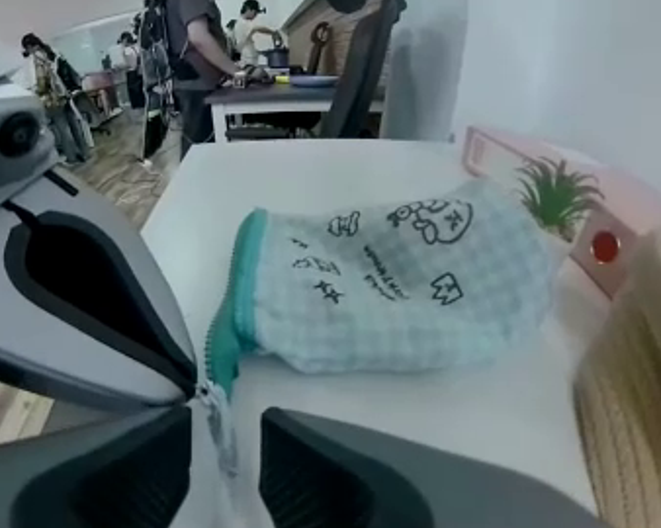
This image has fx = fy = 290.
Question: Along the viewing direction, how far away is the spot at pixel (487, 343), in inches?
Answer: approx. 5.8 inches

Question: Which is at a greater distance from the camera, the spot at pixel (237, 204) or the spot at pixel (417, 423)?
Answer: the spot at pixel (237, 204)

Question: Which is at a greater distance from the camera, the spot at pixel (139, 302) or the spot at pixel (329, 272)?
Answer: the spot at pixel (329, 272)

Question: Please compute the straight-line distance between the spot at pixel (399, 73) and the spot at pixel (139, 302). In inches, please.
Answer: approx. 36.7 inches

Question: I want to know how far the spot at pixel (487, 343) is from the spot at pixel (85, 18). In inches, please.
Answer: approx. 242.9 inches

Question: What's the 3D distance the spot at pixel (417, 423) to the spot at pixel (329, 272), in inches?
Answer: approx. 3.6 inches

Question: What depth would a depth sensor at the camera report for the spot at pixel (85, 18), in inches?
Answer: approx. 110.8 inches

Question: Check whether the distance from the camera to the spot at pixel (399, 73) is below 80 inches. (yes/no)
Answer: yes

